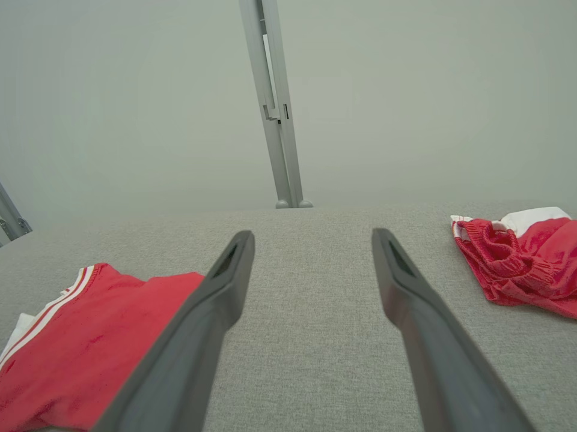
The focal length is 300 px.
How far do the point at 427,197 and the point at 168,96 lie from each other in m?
0.725

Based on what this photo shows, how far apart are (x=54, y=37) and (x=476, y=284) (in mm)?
1067

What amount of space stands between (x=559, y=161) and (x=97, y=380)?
0.924 m

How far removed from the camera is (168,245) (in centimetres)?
46.2

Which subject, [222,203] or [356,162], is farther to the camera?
[222,203]

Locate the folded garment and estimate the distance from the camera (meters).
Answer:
[86,336], 0.279 meters

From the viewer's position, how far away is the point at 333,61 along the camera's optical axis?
2.132 feet

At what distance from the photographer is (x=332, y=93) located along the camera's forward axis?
0.683 metres

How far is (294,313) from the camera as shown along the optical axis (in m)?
0.304

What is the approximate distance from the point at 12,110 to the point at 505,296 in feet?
4.193

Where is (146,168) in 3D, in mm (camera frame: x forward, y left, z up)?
(901, 425, 143)

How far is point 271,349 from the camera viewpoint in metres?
0.273

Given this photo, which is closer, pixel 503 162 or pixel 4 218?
pixel 503 162

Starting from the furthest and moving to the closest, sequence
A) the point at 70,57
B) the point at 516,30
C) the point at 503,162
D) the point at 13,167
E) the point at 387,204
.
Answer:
1. the point at 13,167
2. the point at 70,57
3. the point at 503,162
4. the point at 516,30
5. the point at 387,204

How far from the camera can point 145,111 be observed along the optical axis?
2.661 ft

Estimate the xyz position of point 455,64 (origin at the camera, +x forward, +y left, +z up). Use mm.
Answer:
(601, -352, 321)

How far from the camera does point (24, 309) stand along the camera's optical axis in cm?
38.2

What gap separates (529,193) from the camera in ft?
2.283
